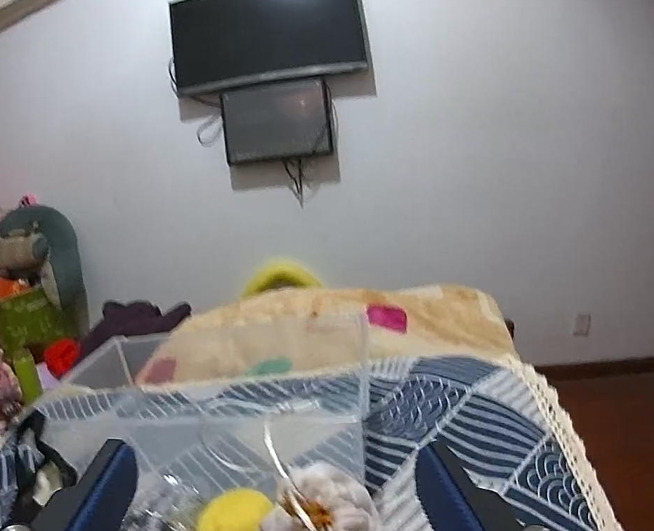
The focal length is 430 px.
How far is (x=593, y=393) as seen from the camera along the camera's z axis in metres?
1.575

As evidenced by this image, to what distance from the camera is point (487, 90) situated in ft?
4.994

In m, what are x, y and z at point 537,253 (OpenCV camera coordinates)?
(0.854, -0.078, 1.627)

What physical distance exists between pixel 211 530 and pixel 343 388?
0.717 feet

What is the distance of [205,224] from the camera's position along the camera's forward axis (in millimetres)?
1690

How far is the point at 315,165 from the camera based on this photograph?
1624 millimetres

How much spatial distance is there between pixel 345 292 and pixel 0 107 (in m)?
1.969

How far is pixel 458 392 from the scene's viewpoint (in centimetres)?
32.4

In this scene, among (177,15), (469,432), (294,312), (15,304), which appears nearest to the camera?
(469,432)

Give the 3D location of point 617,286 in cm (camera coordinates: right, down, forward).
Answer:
(130.1, 3.4, 162.4)

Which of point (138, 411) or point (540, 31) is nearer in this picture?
point (138, 411)

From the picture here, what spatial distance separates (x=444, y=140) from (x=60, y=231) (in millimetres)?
1609

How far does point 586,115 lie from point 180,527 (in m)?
1.925

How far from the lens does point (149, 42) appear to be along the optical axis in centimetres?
155.6

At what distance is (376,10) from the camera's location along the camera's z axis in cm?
149.2

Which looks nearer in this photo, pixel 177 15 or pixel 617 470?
pixel 617 470

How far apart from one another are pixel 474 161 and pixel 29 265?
6.097 ft

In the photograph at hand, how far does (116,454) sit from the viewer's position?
0.295ft

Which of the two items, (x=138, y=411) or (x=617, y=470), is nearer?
(x=138, y=411)

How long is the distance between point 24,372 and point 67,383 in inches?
33.72

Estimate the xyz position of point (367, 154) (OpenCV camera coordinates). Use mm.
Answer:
(158, -421, 1603)

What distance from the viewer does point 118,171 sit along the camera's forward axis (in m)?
1.664

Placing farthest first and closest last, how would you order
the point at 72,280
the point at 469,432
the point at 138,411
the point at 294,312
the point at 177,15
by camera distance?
1. the point at 72,280
2. the point at 177,15
3. the point at 294,312
4. the point at 138,411
5. the point at 469,432
